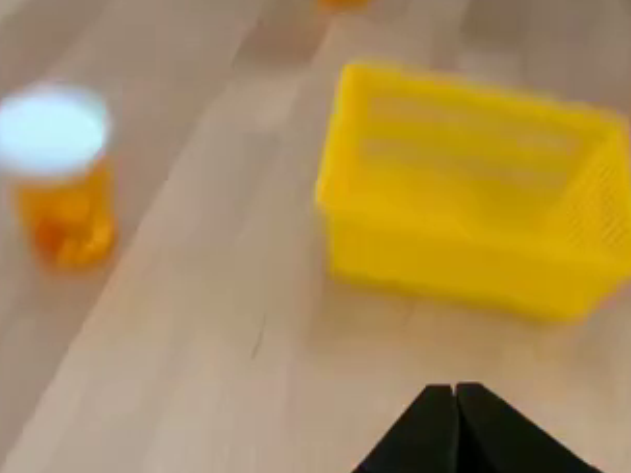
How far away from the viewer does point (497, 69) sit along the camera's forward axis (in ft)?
1.59

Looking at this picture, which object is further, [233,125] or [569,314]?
[233,125]

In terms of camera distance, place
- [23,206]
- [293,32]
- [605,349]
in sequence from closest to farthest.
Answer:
[23,206] → [605,349] → [293,32]

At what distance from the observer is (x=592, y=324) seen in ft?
1.09

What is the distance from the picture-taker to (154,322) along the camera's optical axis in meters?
0.29

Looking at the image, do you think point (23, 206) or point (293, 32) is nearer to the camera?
point (23, 206)

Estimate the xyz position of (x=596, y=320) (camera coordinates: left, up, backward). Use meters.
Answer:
(-0.145, -0.043, -0.334)

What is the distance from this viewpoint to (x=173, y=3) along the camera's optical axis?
48.4 centimetres

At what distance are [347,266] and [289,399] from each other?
73mm

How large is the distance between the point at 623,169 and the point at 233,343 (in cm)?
20.7

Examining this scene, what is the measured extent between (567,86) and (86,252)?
353mm

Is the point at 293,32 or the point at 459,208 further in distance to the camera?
the point at 293,32

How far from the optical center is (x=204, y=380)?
275 millimetres

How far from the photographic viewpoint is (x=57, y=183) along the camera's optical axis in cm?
27.6

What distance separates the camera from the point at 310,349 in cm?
29.8

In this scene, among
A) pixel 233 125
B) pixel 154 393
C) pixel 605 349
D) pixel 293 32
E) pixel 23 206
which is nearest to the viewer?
pixel 154 393

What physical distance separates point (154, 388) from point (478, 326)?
0.505ft

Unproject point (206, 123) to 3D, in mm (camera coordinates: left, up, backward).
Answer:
(62, 64, -403)

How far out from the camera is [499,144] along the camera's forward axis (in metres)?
0.37

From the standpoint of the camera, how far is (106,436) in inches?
9.92

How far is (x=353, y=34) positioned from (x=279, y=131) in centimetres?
12.8

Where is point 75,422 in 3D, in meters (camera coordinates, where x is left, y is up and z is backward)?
(0.089, -0.070, -0.254)

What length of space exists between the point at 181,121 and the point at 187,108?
0.043 feet
